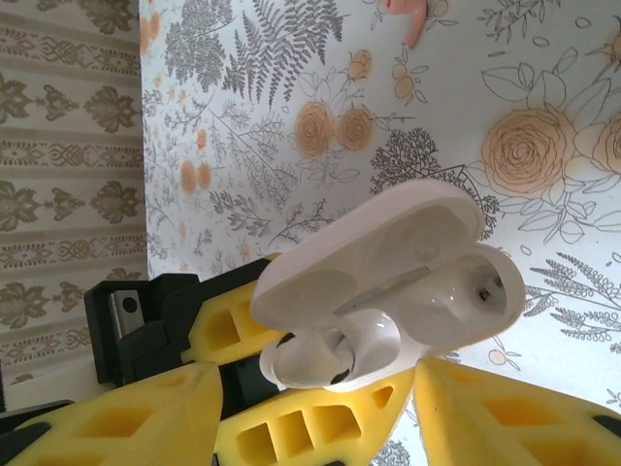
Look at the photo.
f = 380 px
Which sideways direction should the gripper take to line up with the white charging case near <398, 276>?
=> right
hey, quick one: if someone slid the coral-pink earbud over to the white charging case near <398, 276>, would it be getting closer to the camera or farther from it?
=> closer
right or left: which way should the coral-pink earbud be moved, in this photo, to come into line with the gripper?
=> left
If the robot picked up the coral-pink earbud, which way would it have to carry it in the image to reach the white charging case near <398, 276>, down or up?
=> down
